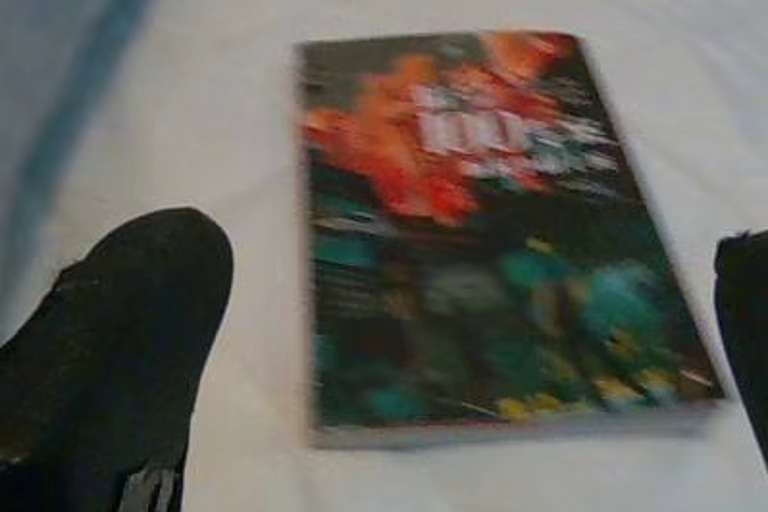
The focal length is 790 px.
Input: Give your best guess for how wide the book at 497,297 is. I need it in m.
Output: 0.135 m
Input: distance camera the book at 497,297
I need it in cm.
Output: 28.2 cm
